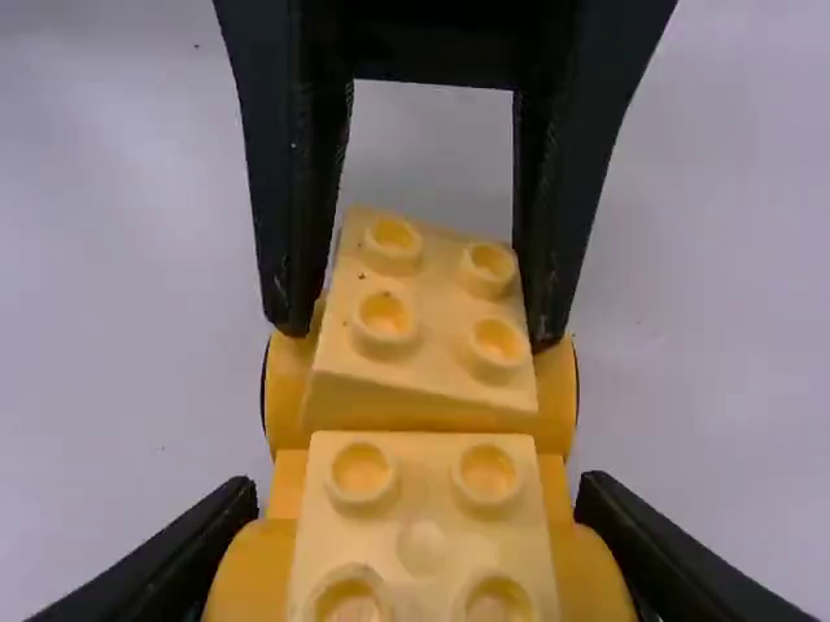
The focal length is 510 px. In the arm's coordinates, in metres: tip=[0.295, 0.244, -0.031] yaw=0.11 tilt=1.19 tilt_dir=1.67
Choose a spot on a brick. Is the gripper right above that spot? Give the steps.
Brick: at (428, 312)
Where the gripper would land: (420, 503)
Error right in the image ≈ 0.001 m
Error up in the image ≈ 0.015 m
Image right, in the arm's axes = (cos(yaw), sin(yaw)) = (cos(0.11), sin(0.11)) = (0.994, 0.110)
Image up, in the arm's axes = (-sin(yaw), cos(yaw)) = (-0.110, 0.994)
Move = error right × image right + error up × image up = 0.001 × (0.994, 0.110) + 0.015 × (-0.110, 0.994) = (-0.001, 0.015) m
Goal = tip + move = (0.295, 0.244) + (-0.001, 0.015) = (0.294, 0.259) m
Distance to move = √((-0.001)² + 0.015²) = 0.015 m
Lined up (within 0.02 m)? 0.015 < 0.02, so yes
